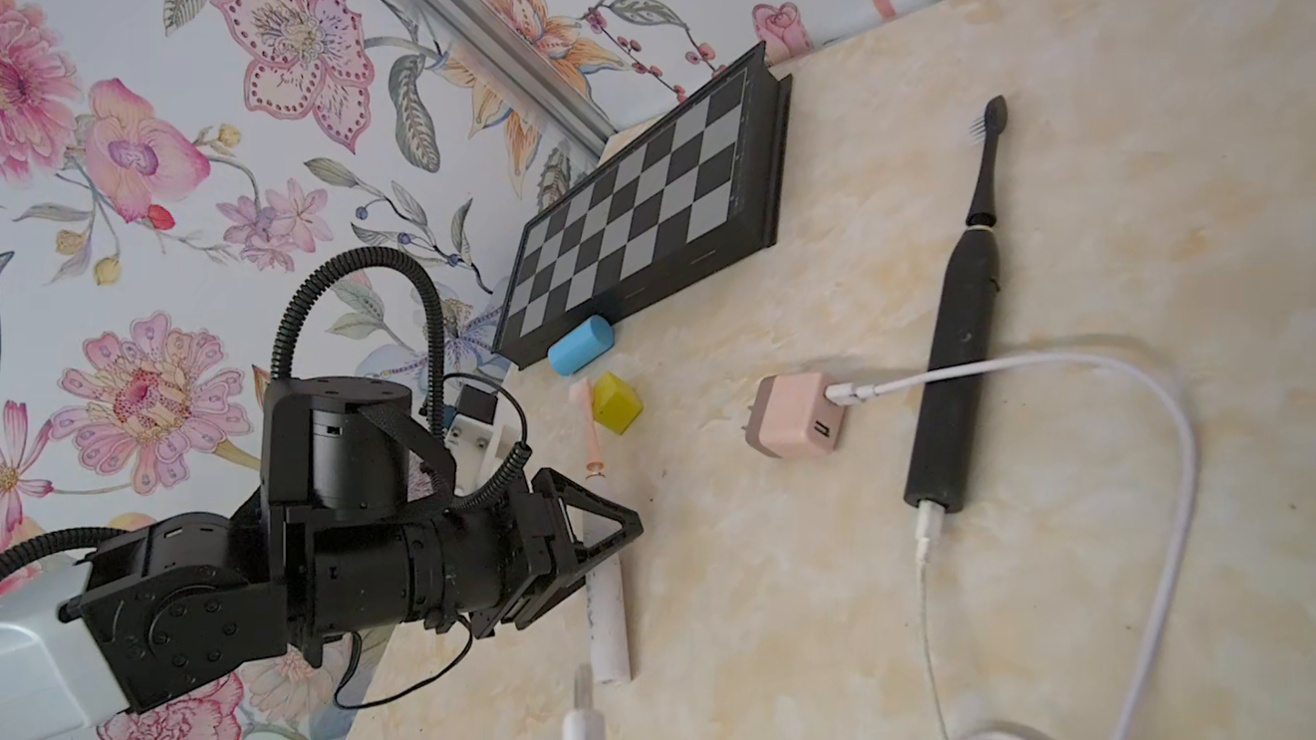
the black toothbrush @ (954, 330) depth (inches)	12.4
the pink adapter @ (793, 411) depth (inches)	14.3
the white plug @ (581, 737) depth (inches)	3.6
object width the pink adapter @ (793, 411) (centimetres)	4.9
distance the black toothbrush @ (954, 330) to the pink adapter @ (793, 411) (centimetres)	8.4
